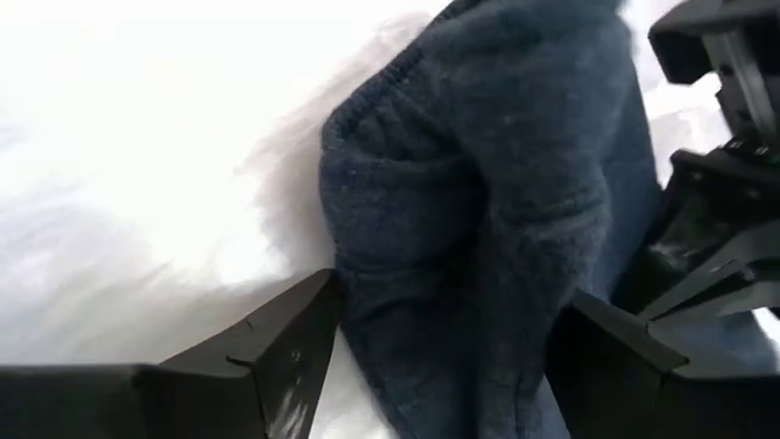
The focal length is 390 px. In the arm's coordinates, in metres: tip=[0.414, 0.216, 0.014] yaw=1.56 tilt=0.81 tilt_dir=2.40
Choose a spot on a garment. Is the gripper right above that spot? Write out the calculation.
Garment: pixel (549, 140)
Spot straight below the gripper: (429, 288)
Error right in the picture ≈ 0.003 m
Error up in the picture ≈ 0.031 m
Picture right, in the arm's axes = (cos(yaw), sin(yaw)) = (cos(1.56), sin(1.56)) = (0.011, 1.000)
Picture up, in the arm's axes = (-sin(yaw), cos(yaw)) = (-1.000, 0.011)
Move = error right × picture right + error up × picture up = 0.003 × (0.011, 1.000) + 0.031 × (-1.000, 0.011) = (-0.031, 0.003) m
Target = tip + move = (0.414, 0.216) + (-0.031, 0.003) = (0.383, 0.219) m
Length of the move = √((-0.031)² + 0.003²) = 0.031 m
Lined up (within 0.02 m)? 0.031 ≥ 0.02, so no
